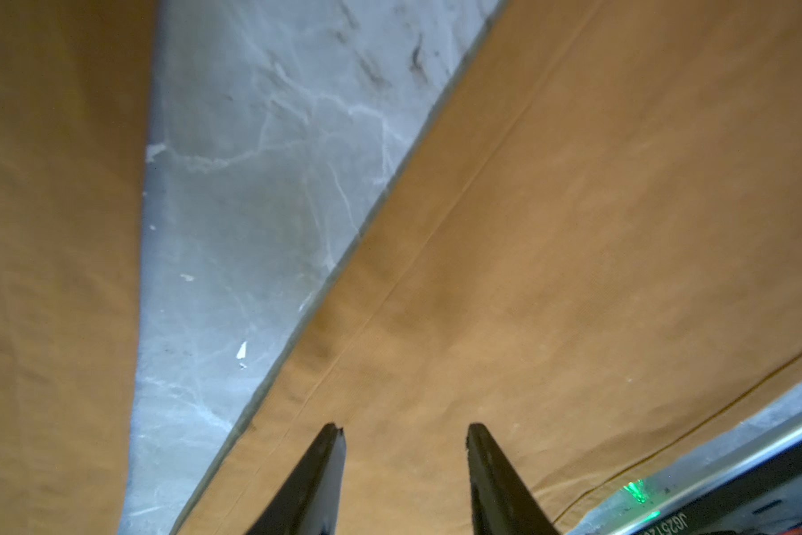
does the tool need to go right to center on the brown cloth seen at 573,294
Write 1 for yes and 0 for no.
1

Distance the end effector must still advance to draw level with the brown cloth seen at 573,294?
1.2 in

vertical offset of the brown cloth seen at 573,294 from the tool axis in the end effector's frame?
1.3 in up

